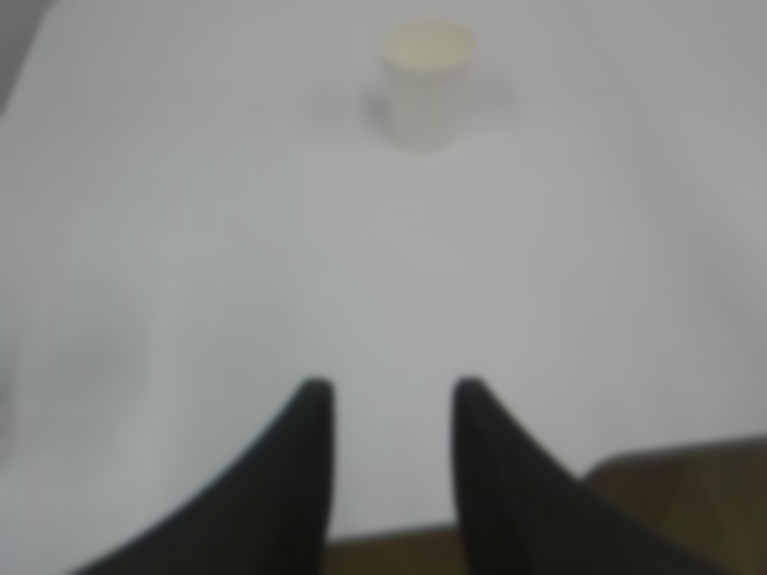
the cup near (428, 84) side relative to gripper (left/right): Right.
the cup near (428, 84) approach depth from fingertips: 349 mm.
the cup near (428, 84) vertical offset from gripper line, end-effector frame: Up by 43 mm.
